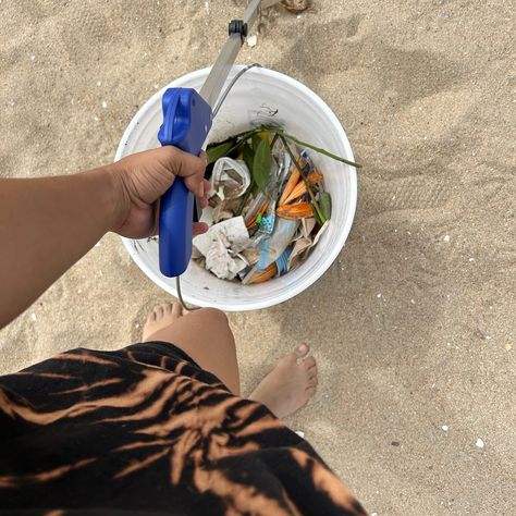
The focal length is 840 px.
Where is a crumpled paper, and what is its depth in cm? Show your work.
Location: (224, 247)
Endpoints: (216, 274), (235, 217)
Apparent size = sqrt((235 - 216)^2 + (274 - 217)^2) = 60 px
Physical size ≈ 8.2 cm
Depth = focal length * physical size / apparent size = 840 * 8.2 / 60 = 114.8 cm
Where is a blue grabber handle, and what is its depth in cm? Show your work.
Location: (180, 197)
Endpoints: (171, 275), (186, 88)
Apparent size = sqrt((186 - 171)^2 + (275 - 88)^2) = 188 px
Physical size ≈ 19.1 cm
Depth = focal length * physical size / apparent size = 840 * 19.1 / 188 = 85.3 cm
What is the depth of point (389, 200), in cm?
117.3
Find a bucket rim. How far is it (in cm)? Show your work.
Location: (341, 234)
Endpoints: (210, 66), (271, 306)
Apparent size = sqrt((271 - 210)^2 + (306 - 66)^2) = 248 px
Physical size ≈ 29.5 cm
Depth = focal length * physical size / apparent size = 840 * 29.5 / 248 = 99.9 cm
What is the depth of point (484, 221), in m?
1.152
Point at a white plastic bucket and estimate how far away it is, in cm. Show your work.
Location: (237, 119)
Endpoints: (231, 310), (277, 73)
Apparent size = sqrt((277 - 231)^2 + (310 - 73)^2) = 241 px
Physical size ≈ 30.3 cm
Depth = focal length * physical size / apparent size = 840 * 30.3 / 241 = 105.6 cm
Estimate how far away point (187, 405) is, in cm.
84.3
